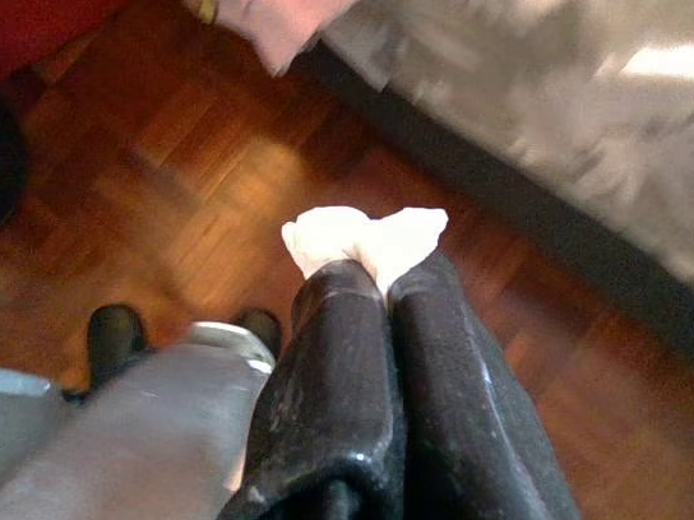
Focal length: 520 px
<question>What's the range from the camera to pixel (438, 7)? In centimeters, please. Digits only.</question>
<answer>36.1</answer>
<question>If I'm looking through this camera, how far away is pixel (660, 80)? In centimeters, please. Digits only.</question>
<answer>30.7</answer>
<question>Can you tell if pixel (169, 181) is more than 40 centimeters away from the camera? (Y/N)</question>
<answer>Y</answer>
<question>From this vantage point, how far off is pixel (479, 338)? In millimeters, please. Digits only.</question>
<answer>66</answer>
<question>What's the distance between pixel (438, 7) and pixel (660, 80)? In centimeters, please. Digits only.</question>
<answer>15.7</answer>
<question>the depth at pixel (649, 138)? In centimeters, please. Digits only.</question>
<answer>35.3</answer>
